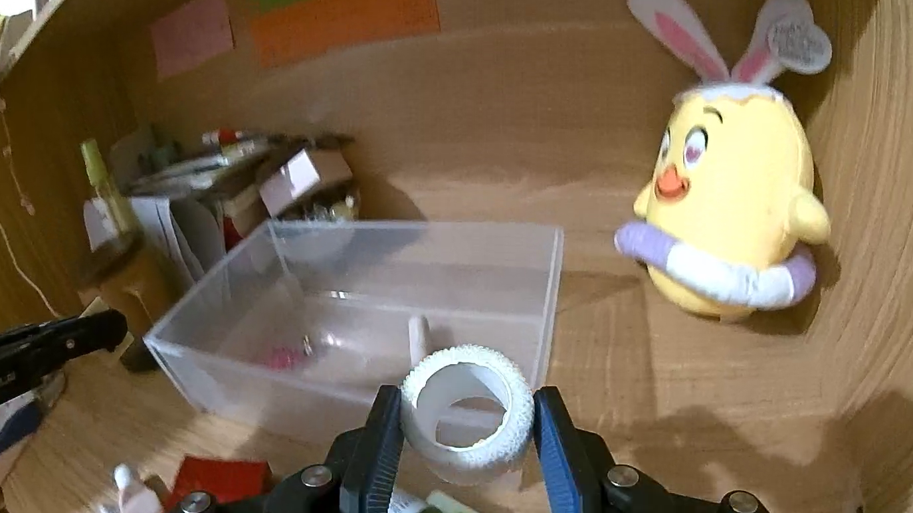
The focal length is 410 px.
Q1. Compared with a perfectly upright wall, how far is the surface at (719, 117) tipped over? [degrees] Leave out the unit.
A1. 44

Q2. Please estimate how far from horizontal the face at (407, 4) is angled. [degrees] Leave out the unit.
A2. 90

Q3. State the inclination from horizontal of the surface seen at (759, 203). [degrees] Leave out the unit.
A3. 68

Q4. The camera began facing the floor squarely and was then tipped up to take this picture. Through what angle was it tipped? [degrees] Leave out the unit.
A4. 59

